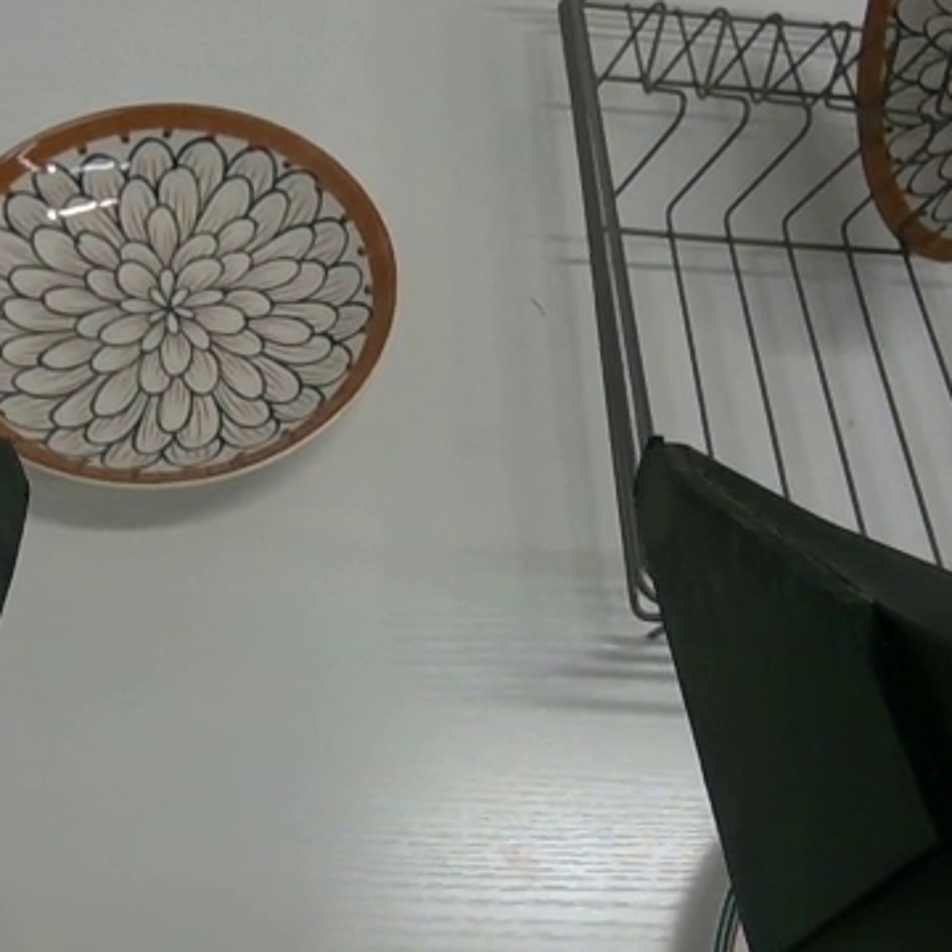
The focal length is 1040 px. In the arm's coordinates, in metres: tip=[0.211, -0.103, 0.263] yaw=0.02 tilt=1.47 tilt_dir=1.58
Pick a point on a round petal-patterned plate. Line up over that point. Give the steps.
Round petal-patterned plate: pixel (159, 286)
Going straight down, the gripper lands at: (274, 816)
Error right in the image ≈ -0.063 m
Error up in the image ≈ 0.225 m
Image right, in the arm's axes = (cos(yaw), sin(yaw)) = (cos(0.02), sin(0.02)) = (1.000, 0.020)
Image up, in the arm's axes = (-sin(yaw), cos(yaw)) = (-0.020, 1.000)
Move = error right × image right + error up × image up = -0.063 × (1.000, 0.020) + 0.225 × (-0.020, 1.000) = (-0.068, 0.224) m
Target = tip + move = (0.211, -0.103) + (-0.068, 0.224) = (0.143, 0.121) m
Length of the move = √((-0.068)² + 0.224²) = 0.234 m
Lined up before moving (within 0.02 m)? 0.234 ≥ 0.02, so no
